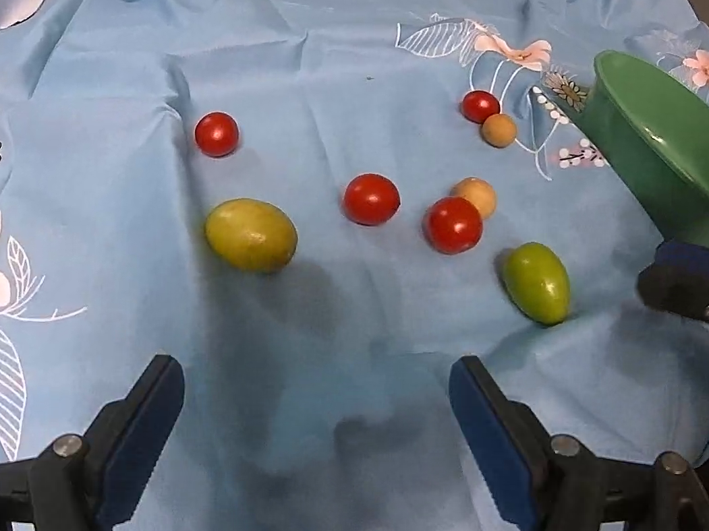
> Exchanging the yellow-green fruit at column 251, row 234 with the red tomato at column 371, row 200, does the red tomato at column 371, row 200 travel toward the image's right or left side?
Left.
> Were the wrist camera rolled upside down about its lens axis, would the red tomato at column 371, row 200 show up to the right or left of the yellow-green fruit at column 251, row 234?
Left.
